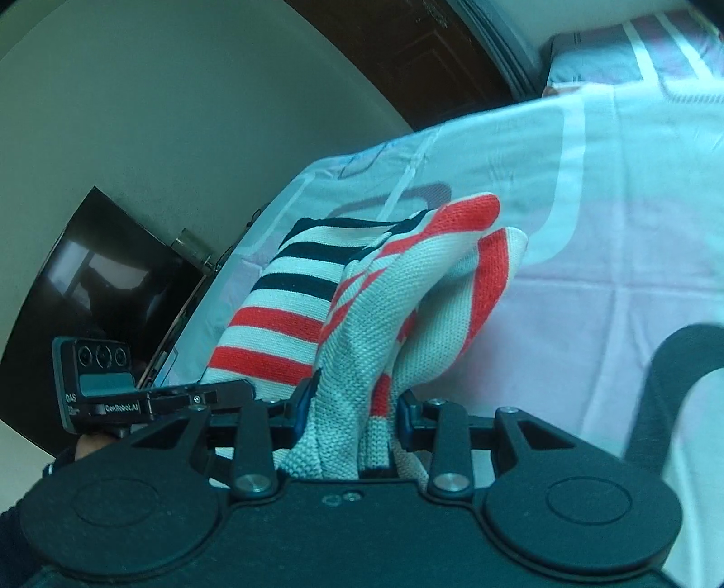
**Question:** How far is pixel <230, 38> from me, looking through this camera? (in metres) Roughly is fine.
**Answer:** I'd say 1.4 m.

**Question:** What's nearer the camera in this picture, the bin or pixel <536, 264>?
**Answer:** The camera can't see the bin from here.

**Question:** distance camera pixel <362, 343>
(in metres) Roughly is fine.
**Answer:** About 0.1 m from the camera.

